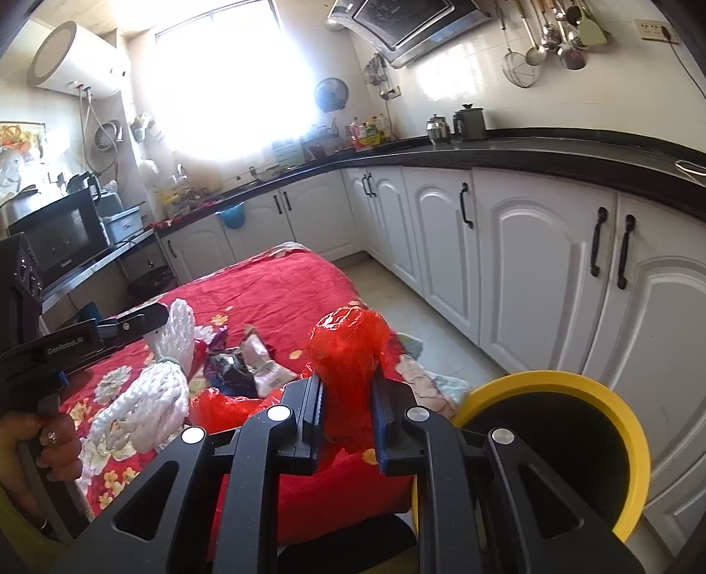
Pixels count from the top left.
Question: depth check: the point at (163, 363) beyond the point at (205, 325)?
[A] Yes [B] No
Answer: [B] No

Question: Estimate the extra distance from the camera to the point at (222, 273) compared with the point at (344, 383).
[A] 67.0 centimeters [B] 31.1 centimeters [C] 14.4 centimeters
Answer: [A] 67.0 centimeters

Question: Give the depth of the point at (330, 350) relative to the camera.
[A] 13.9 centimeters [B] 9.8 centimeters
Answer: [B] 9.8 centimeters

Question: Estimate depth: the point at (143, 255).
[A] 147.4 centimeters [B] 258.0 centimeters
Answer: [A] 147.4 centimeters

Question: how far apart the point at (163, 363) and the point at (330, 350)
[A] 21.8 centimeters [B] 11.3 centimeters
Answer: [B] 11.3 centimeters

